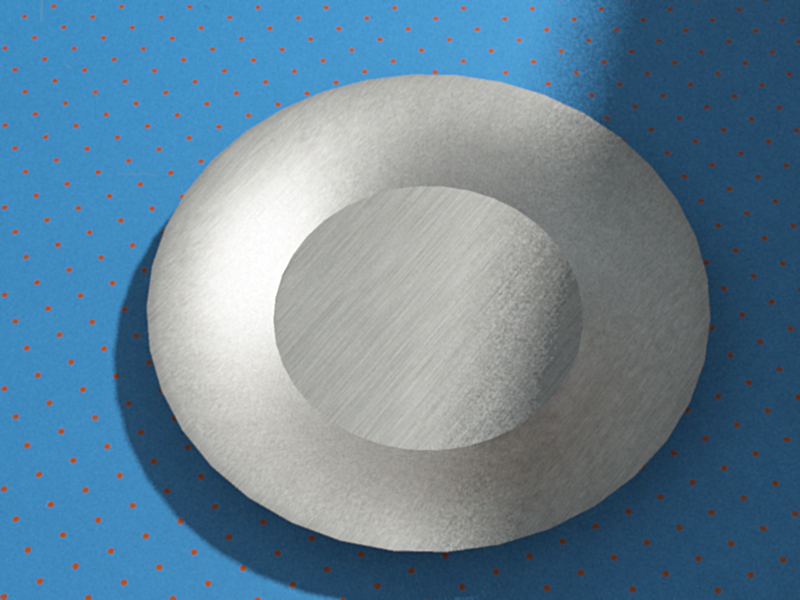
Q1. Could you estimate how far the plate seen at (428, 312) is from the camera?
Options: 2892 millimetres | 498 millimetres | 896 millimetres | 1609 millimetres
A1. 498 millimetres

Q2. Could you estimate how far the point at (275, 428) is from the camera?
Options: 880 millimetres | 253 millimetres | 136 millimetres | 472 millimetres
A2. 472 millimetres

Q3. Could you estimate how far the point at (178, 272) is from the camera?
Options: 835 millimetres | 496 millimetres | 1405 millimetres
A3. 496 millimetres

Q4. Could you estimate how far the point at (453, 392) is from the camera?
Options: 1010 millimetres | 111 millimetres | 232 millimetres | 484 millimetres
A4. 484 millimetres

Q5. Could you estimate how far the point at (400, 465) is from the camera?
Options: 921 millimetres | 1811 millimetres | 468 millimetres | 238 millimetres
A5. 468 millimetres

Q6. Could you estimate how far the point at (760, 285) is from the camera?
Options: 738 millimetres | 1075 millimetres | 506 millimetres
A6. 506 millimetres

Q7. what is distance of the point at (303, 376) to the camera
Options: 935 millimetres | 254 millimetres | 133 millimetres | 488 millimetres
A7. 488 millimetres

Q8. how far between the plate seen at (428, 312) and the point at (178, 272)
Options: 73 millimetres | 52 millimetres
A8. 73 millimetres

